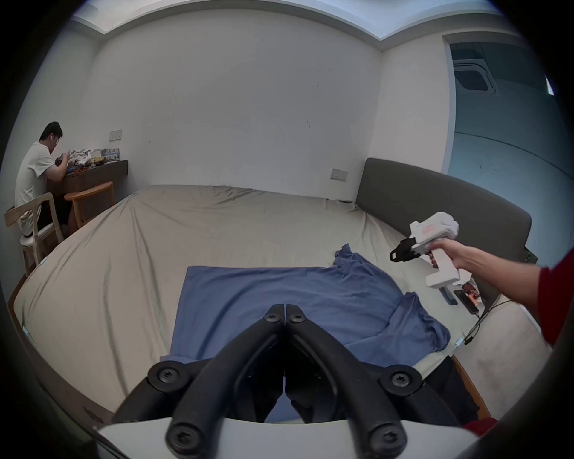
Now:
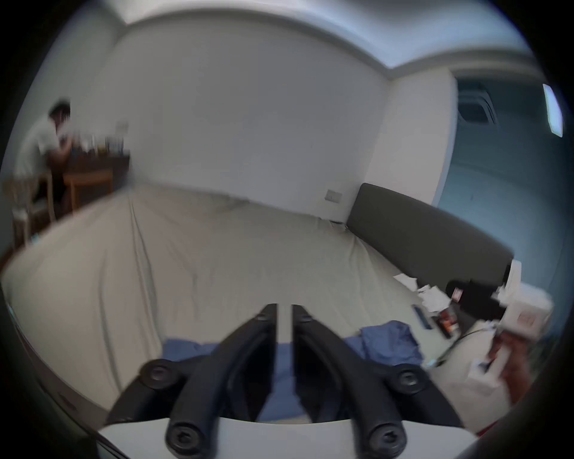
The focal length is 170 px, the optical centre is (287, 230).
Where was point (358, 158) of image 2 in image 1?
[360, 133]
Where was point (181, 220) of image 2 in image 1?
[183, 218]
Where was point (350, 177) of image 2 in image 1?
[353, 154]
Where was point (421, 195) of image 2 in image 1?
[429, 165]
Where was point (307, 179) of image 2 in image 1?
[309, 160]
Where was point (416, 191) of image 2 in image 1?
[424, 161]
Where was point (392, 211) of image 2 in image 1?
[401, 184]
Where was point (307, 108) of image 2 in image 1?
[299, 88]
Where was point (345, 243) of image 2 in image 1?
[356, 221]
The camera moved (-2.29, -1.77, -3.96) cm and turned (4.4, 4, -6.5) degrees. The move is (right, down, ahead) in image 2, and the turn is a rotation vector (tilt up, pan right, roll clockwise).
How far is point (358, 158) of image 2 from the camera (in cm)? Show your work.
In image 1: (360, 133)
Lens distortion: too large to triangulate
Depth by eye ≈ 151.6 cm
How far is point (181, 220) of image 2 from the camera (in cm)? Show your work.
In image 1: (183, 218)
Lens distortion: too large to triangulate
Depth by eye ≈ 75.4 cm
